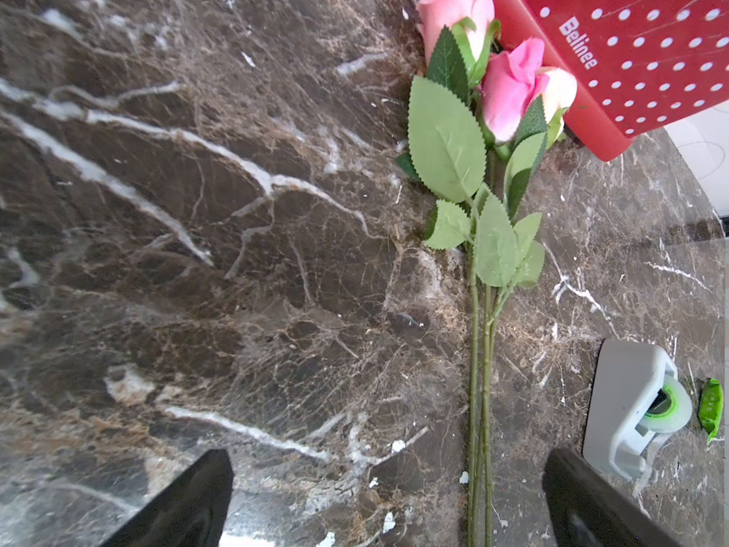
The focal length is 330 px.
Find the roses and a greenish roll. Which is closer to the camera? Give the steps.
Roses: pixel (511, 90), depth ≈ 21.3 cm
Greenish roll: pixel (676, 415), depth ≈ 28.6 cm
Depths: 21.3 < 28.6
Closer to the camera: roses
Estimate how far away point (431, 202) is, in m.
0.224
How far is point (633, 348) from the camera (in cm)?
31.8
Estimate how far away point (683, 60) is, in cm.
23.4
